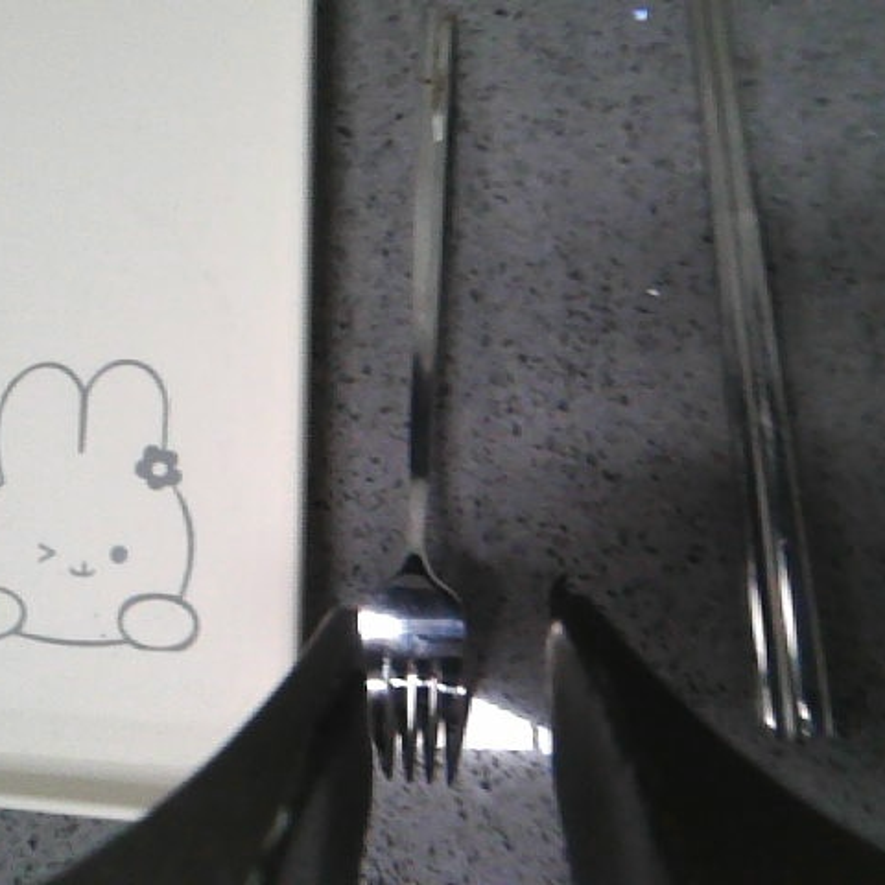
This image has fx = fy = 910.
How far does the arm still need to advance before the fingertips are even with the fork located at x=413, y=631?
75 mm

Which way is the fork located at x=413, y=631 from the fingertips, left or right, and how far?
left 10 mm

